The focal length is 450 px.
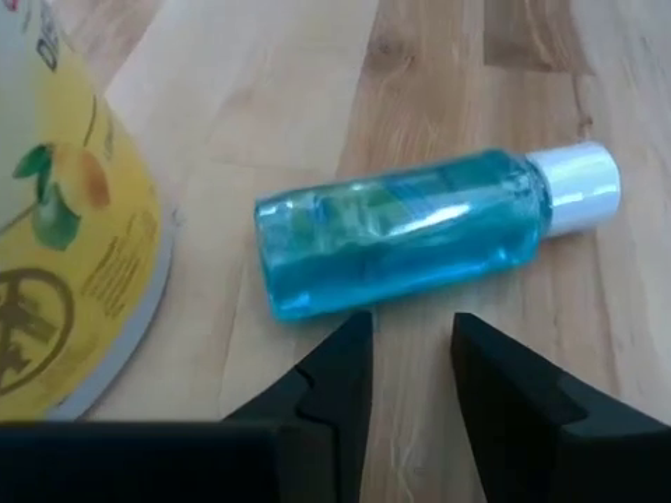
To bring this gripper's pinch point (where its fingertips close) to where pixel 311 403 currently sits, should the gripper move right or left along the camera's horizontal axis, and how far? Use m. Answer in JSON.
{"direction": "left", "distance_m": 0.022}

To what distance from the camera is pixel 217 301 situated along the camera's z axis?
118 millimetres

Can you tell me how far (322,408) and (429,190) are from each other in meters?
0.061

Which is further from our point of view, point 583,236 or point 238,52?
point 238,52

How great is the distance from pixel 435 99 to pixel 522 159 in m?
0.050

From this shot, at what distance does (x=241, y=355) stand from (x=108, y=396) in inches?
1.22

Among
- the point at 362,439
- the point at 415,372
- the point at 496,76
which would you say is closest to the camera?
the point at 362,439

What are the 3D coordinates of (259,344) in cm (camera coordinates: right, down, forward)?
(-1.8, 2.3, 11.2)

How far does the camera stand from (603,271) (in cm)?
11.6

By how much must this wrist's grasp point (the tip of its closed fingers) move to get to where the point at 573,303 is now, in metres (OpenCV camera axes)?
(0.042, -0.005, 0.004)

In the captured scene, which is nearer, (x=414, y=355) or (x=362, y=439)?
(x=362, y=439)

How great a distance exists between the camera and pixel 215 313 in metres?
0.116

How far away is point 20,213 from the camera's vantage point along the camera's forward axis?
0.255 ft

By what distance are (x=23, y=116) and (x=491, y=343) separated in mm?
89

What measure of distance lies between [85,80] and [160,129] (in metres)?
0.058

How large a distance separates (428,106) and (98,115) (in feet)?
0.322

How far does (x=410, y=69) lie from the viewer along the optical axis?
6.27 inches

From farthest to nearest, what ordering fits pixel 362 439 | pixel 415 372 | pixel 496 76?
pixel 496 76
pixel 415 372
pixel 362 439

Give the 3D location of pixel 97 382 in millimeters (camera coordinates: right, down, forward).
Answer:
(-52, 29, 103)

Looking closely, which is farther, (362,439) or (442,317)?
(442,317)

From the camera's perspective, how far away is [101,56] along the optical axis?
0.170 meters

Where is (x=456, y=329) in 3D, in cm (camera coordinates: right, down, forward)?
(2.7, 1.7, 10.0)

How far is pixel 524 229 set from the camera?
0.105 metres

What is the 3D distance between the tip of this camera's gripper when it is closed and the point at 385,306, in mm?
10

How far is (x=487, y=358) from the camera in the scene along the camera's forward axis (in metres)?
0.080

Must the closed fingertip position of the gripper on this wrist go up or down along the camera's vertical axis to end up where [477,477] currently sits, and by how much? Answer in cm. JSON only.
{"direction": "down", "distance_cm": 2.9}

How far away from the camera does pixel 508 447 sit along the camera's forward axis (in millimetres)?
72
